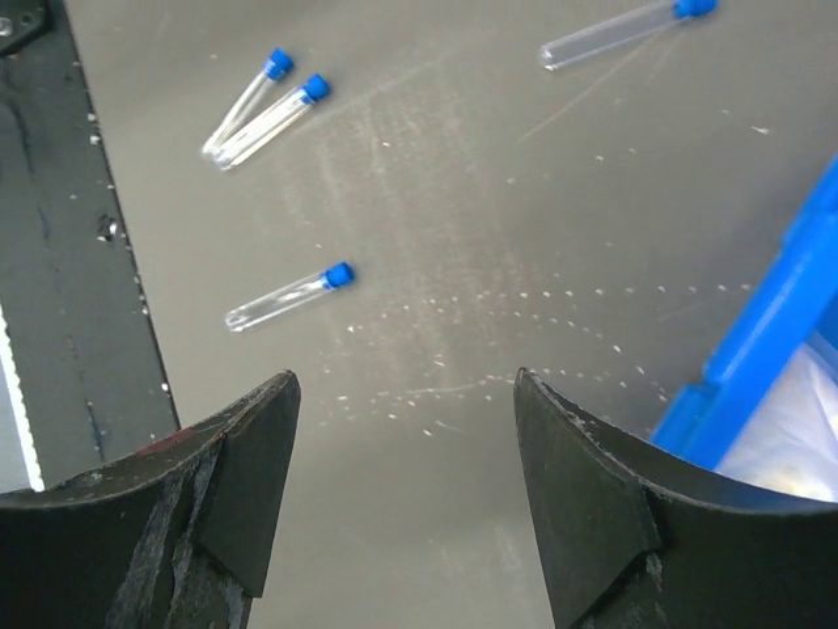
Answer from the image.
Does aligning the hand with the blue bin @ <790, 313> involve moving right? (yes/no)
yes
How far left or right of the fingertips is the blue-capped test tube @ <623, 32>? Round it.
0.11 meters right, roughly.
Sideways distance, fingertips to the small vial @ <307, 288>? Round it.
0.06 meters left, approximately.
